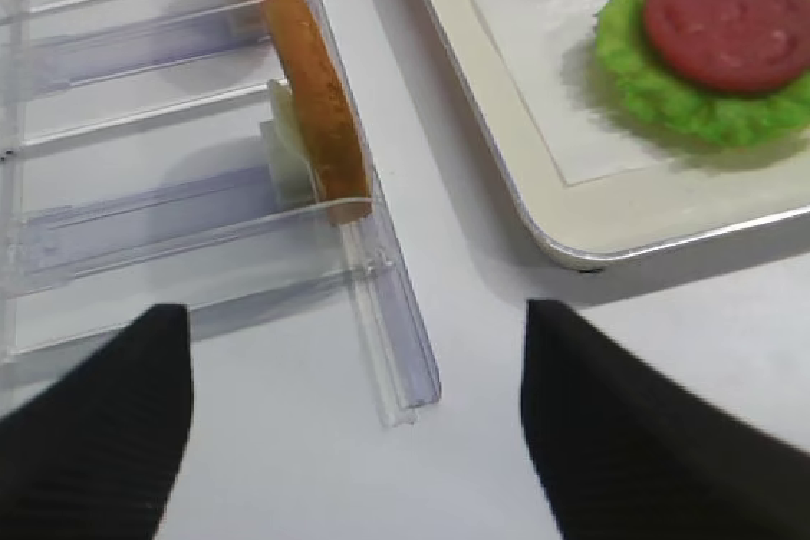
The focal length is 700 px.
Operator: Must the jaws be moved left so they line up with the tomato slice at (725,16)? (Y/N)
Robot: N.
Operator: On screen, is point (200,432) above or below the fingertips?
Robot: Below.
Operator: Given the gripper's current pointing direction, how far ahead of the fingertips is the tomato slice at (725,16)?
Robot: 243 mm.
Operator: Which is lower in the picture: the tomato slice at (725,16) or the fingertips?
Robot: The fingertips.
